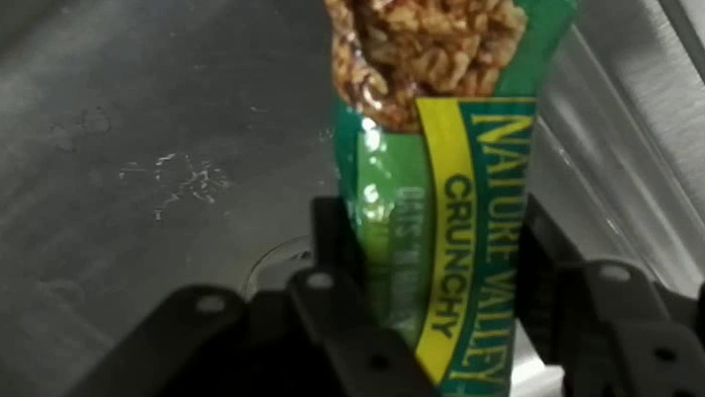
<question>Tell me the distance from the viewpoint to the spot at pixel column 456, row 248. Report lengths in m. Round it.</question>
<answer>0.15 metres</answer>
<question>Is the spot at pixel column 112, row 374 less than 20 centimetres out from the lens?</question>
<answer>yes</answer>
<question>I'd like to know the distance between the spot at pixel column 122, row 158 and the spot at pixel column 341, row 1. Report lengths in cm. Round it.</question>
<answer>21 centimetres</answer>
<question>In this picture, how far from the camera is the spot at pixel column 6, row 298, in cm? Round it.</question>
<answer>35 centimetres</answer>
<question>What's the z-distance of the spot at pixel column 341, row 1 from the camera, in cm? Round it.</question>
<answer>13 centimetres</answer>
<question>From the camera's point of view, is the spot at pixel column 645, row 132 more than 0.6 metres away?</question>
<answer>no</answer>
